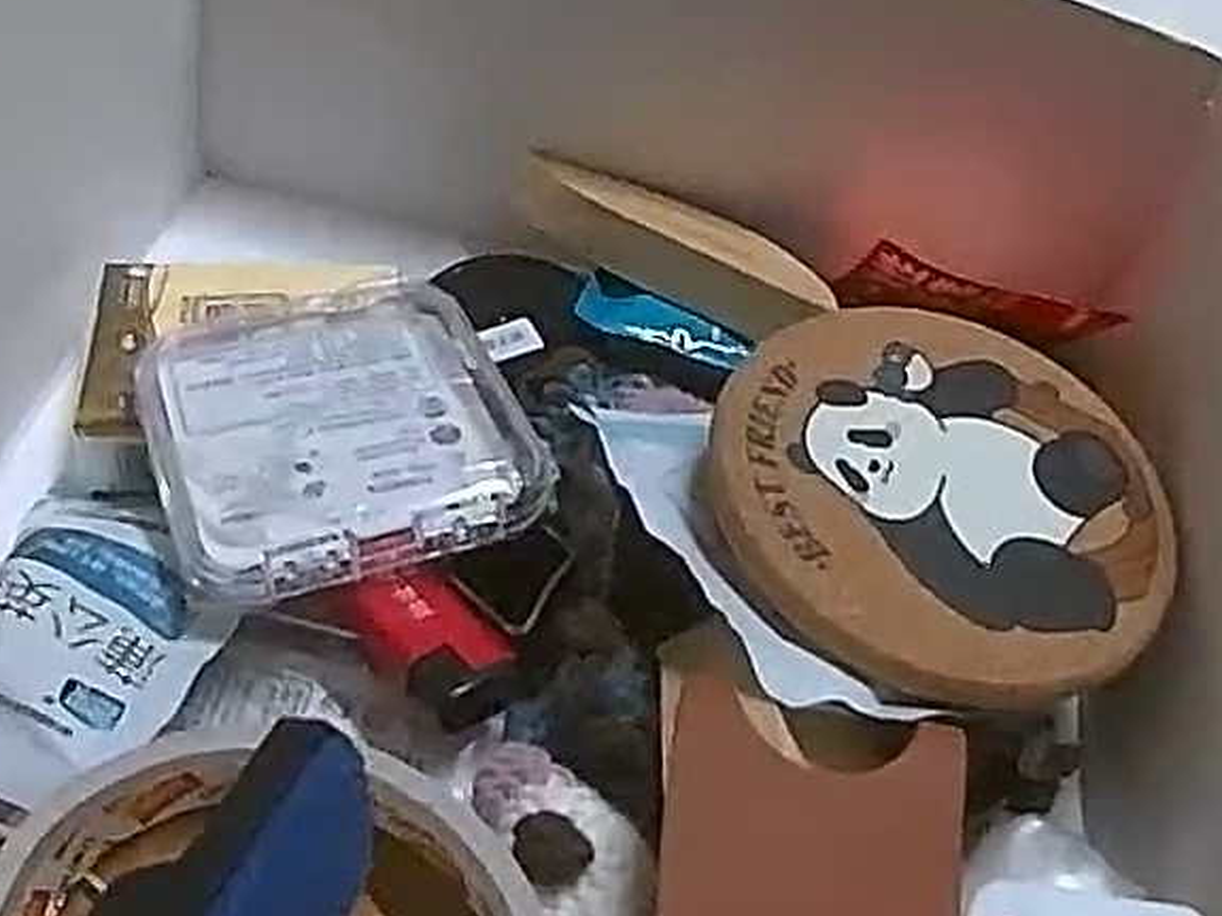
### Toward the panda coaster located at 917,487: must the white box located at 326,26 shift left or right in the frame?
right

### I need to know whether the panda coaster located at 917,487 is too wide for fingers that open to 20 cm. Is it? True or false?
False.

